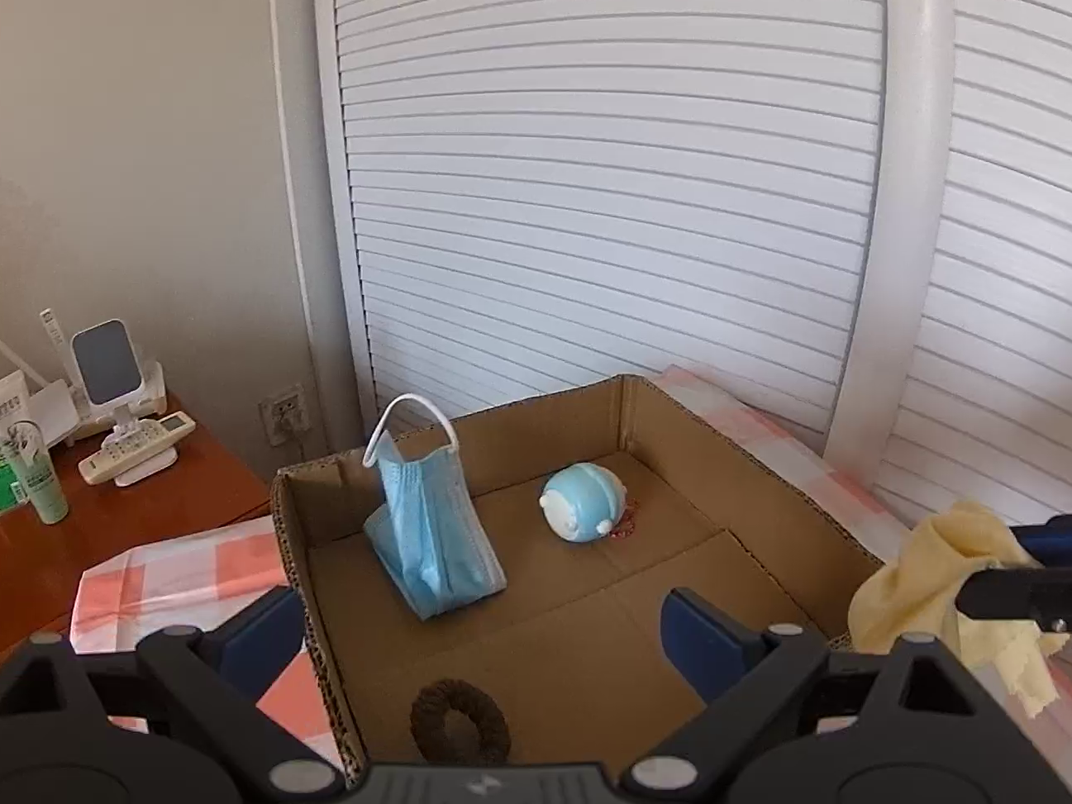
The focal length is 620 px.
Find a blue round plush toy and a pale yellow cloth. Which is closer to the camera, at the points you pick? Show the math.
Blue round plush toy: pixel (586, 501), depth ≈ 34.5 cm
Pale yellow cloth: pixel (928, 588), depth ≈ 13.7 cm
Depths: 13.7 < 34.5
Closer: pale yellow cloth
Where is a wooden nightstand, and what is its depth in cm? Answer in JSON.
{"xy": [35, 564], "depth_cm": 45.6}
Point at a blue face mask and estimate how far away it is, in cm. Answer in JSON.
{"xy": [431, 530], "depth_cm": 30.2}
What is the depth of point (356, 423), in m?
1.091
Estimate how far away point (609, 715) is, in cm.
26.5
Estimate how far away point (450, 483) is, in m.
0.323
